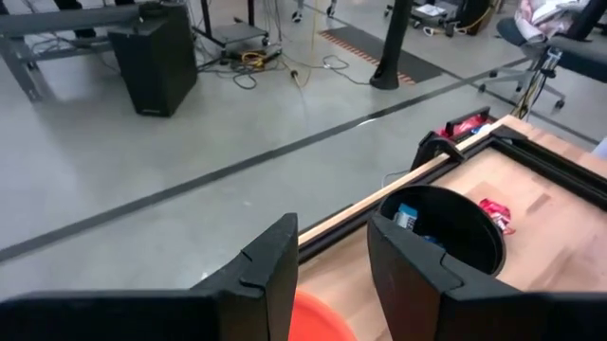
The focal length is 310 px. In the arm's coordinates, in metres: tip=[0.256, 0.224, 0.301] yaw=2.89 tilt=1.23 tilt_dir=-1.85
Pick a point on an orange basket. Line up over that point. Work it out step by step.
Orange basket: at (317, 317)
Spot straight below the gripper: below the picture
Gap right in the picture: about 0.011 m
Gap up in the picture: about 0.051 m
Picture right, in the arm's axes = (cos(yaw), sin(yaw)) = (cos(2.89), sin(2.89)) = (-0.969, 0.249)
Picture up, in the arm's axes = (-sin(yaw), cos(yaw)) = (-0.249, -0.969)
Move = gap right * picture right + gap up * picture up = 0.011 * (-0.969, 0.249) + 0.051 * (-0.249, -0.969) = (-0.023, -0.047) m
New position = tip + move = (0.256, 0.224) + (-0.023, -0.047) = (0.233, 0.177) m
Distance to move = sqrt((-0.023)^2 + (-0.047)^2) = 0.052 m
Lined up before moving (within 0.02 m)? 0.052 >= 0.02, so no
